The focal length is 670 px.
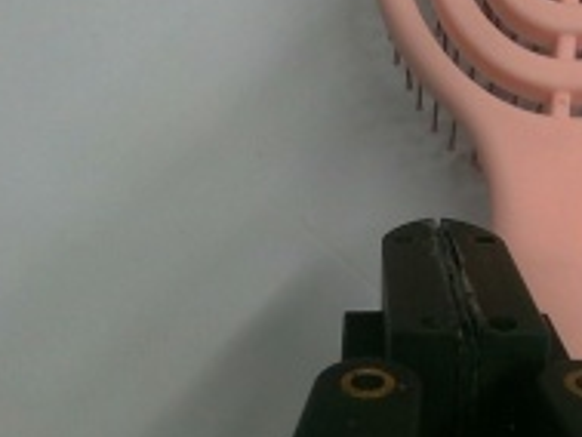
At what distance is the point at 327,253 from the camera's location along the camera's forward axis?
143 mm

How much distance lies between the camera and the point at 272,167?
15.1 centimetres

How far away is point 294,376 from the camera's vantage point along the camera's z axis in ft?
0.451

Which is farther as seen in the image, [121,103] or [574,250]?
[121,103]

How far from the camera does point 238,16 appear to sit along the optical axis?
163 mm

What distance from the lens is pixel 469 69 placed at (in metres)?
0.101

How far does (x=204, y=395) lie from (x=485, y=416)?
0.079 meters

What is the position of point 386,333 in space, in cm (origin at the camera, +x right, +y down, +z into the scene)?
(1.1, 1.4, 7.8)

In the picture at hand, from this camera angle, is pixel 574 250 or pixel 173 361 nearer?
pixel 574 250

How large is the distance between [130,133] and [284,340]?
0.201 ft

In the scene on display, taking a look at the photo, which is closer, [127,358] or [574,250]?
[574,250]

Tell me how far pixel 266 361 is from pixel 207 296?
0.019m

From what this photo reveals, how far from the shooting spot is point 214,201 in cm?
15.2

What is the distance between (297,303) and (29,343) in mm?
60

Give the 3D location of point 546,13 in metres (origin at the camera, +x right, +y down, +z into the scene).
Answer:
(0.040, -0.032, 0.101)

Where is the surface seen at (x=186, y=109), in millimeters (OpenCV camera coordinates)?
(-24, -25, 160)

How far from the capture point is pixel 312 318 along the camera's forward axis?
0.458 feet

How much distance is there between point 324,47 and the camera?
0.511 ft

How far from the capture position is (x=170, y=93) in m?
0.162

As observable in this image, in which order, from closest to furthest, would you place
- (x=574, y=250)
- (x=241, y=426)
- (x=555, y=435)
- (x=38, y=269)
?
(x=555, y=435) < (x=574, y=250) < (x=241, y=426) < (x=38, y=269)

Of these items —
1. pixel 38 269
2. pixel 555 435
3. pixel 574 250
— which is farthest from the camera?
pixel 38 269

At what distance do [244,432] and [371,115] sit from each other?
0.073 metres

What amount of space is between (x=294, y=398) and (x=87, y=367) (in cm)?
4.6
